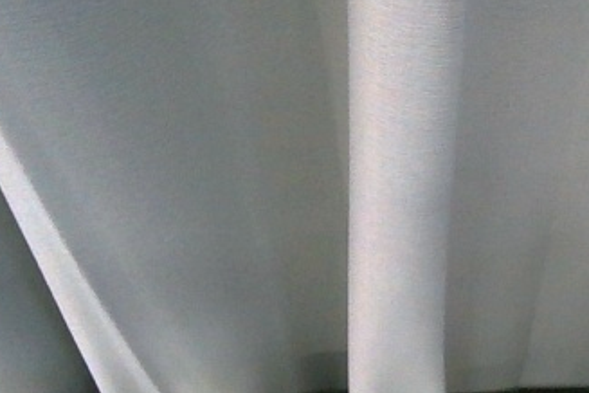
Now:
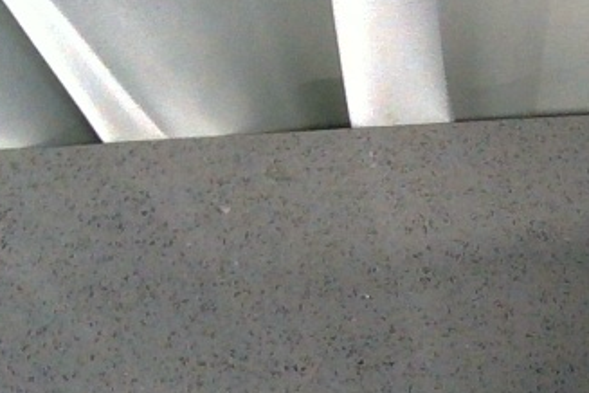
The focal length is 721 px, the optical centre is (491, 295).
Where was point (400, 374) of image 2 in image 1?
out of view
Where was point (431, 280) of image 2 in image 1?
out of view
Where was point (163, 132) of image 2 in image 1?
out of view
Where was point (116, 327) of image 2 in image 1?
out of view
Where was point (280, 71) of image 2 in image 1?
[288, 352]
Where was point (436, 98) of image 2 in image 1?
[434, 384]
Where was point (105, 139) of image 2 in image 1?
out of view
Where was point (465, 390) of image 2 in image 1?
out of view
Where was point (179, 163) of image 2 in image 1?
out of view
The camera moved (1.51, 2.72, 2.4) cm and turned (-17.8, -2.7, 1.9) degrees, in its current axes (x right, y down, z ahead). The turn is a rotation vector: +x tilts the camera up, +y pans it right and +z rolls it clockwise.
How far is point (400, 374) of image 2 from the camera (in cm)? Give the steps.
In image 1: out of view, so can't triangulate
Depth ≈ 32.7 cm
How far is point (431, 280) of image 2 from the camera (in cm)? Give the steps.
In image 1: out of view, so can't triangulate
Depth ≈ 34.8 cm
